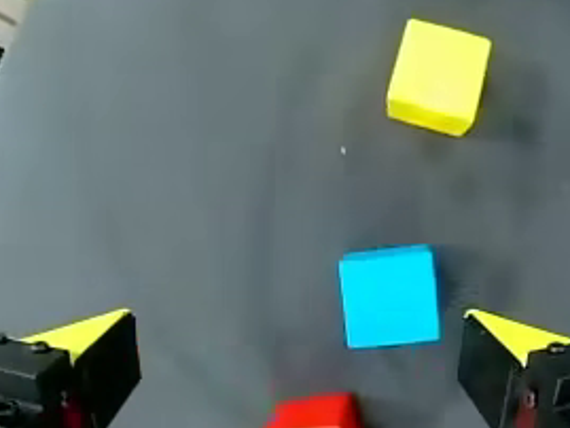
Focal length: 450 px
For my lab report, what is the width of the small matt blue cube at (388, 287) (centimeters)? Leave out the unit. 2.9
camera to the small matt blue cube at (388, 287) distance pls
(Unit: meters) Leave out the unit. 0.135
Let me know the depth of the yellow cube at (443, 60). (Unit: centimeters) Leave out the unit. 14.1
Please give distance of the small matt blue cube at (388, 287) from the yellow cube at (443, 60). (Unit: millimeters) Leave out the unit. 75
